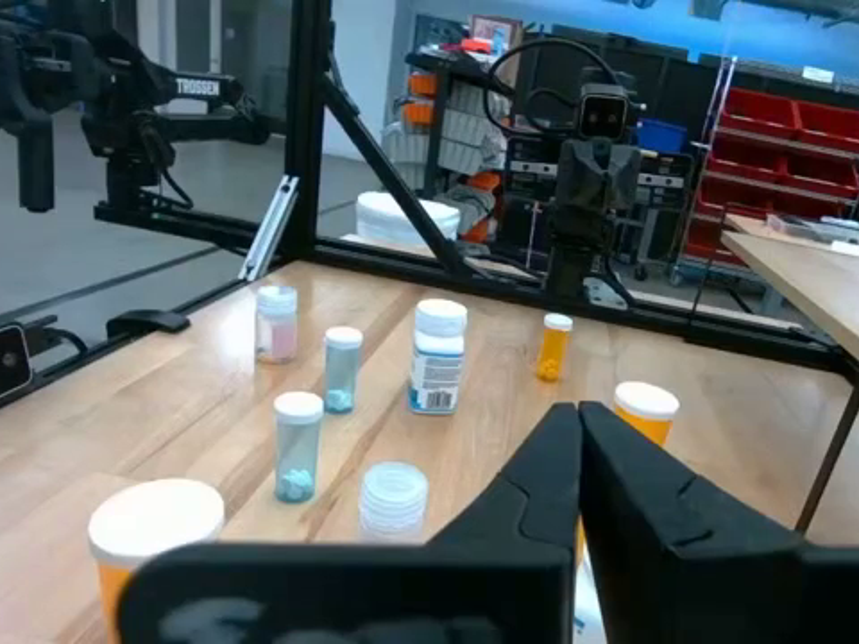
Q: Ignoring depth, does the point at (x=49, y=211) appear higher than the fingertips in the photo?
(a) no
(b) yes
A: b
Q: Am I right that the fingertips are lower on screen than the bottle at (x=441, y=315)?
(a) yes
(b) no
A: a
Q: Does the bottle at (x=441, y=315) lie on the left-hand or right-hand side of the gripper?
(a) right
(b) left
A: b
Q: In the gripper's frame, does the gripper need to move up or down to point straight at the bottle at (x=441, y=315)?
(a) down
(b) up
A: a
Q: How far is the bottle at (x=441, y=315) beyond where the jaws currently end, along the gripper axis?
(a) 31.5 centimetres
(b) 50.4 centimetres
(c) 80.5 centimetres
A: a
